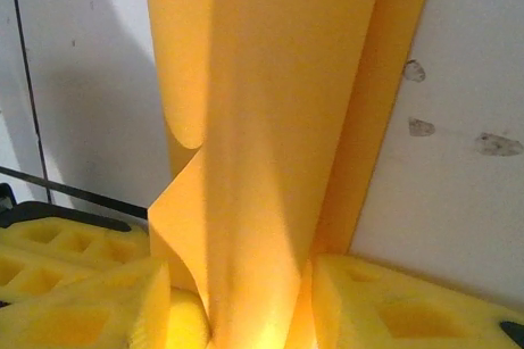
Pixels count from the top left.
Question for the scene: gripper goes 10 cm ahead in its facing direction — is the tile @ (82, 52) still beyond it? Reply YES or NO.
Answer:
NO.
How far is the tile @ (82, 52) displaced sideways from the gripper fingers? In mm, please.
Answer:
Left: 53 mm.
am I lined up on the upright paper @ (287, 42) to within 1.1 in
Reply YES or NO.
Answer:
NO.
